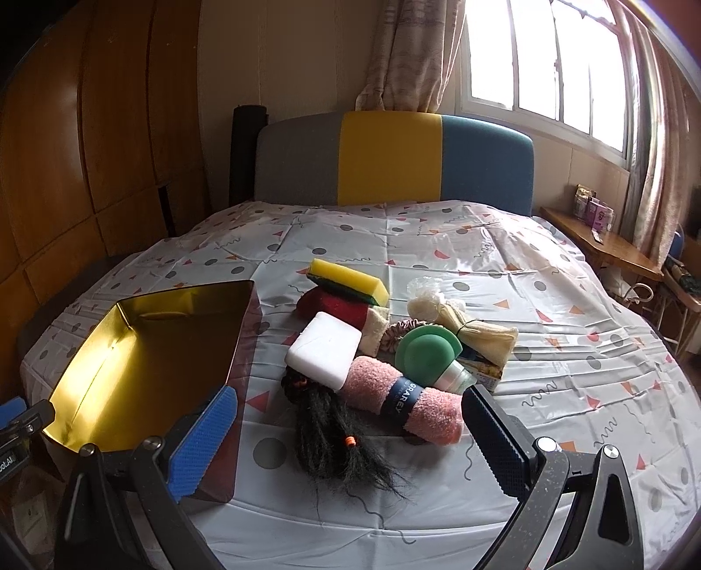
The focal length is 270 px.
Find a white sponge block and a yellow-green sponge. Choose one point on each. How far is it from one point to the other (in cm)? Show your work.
White sponge block: pixel (324, 349), depth ≈ 24.8 cm
Yellow-green sponge: pixel (351, 281), depth ≈ 33.5 cm
Gap in the image plane ≈ 7.5 cm
Depth gap = 33.5 - 24.8 = 8.7 cm
Distance = √(gap in the image plane² + depth gap²) = √(7.5² + 8.7²) = 11.5 cm
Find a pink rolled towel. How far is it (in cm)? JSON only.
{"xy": [403, 399], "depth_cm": 22.0}
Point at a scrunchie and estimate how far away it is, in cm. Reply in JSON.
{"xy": [397, 331], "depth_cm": 31.0}
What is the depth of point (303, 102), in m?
0.993
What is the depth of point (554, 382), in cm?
25.9
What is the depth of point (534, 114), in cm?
80.5
